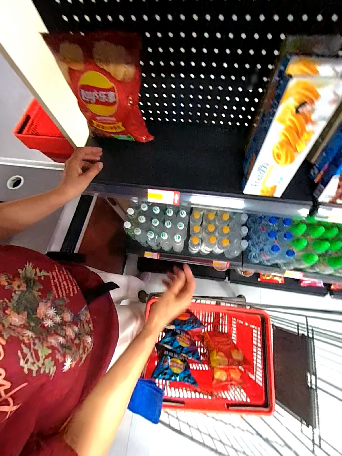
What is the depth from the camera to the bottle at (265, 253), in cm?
89.7
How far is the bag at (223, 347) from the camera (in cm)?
75.9
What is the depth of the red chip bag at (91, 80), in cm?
46.6
